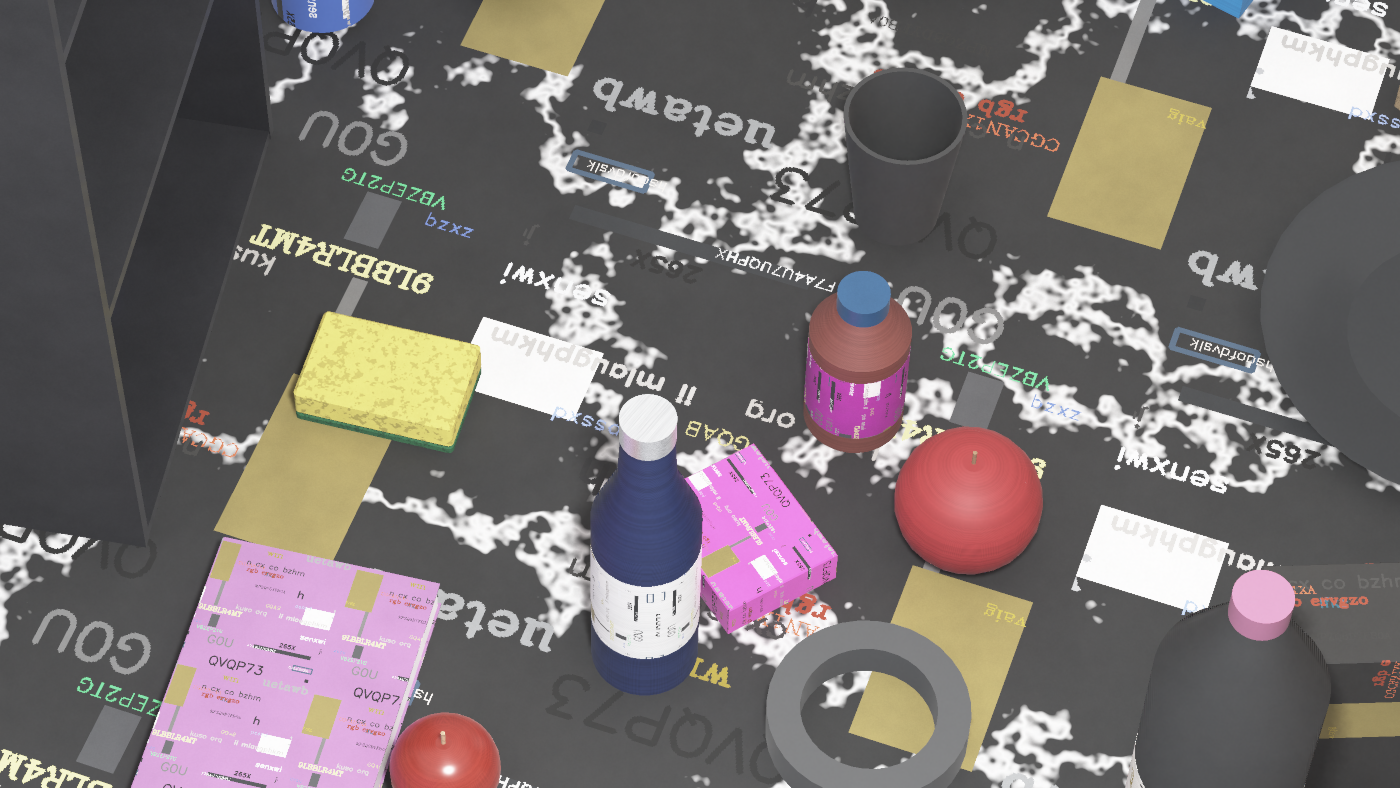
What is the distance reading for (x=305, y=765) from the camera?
7.004 feet

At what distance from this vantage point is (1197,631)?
1910mm

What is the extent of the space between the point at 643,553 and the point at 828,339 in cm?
21.2

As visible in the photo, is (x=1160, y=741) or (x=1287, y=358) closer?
(x=1160, y=741)

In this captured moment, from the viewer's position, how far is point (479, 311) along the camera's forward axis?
7.665 ft

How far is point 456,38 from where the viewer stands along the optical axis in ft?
8.053

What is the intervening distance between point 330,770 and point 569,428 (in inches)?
10.71

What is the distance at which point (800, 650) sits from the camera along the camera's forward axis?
2.180m

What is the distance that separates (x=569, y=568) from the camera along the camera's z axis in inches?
88.01

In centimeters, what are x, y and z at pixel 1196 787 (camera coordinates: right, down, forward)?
(24.5, 19.4, 194.2)

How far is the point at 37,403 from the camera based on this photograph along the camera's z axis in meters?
2.133

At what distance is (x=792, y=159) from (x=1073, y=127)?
0.577 feet

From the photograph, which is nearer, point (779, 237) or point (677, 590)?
point (677, 590)

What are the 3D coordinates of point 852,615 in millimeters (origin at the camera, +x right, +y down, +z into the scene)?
(86, 125, 2222)

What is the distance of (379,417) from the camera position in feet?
7.432

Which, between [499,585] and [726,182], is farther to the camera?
[726,182]

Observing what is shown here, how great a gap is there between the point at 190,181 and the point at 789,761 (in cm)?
54.0
